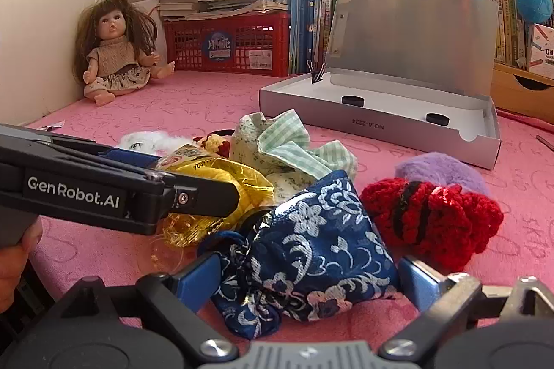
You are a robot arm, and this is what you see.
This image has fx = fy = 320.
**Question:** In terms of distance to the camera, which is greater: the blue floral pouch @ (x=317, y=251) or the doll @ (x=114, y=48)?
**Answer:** The doll.

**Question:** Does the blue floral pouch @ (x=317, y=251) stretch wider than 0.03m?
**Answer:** Yes.

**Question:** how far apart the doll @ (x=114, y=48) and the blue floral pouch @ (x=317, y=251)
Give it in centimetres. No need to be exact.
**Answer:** 66cm.

